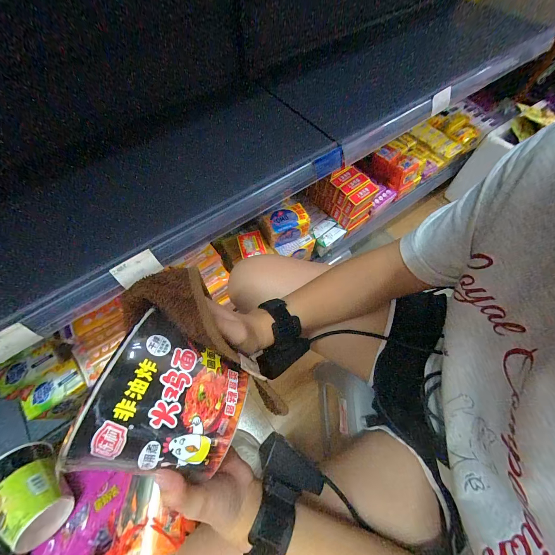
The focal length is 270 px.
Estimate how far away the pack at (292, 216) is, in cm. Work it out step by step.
Endpoints: (269, 218), (309, 218)
True size ≈ 10.3 cm
Size in pixels = 309 − 269 = 40 px
Distance = focal length × true size / size in pixels = 270 × 10.3 / 40 = 69.5 cm
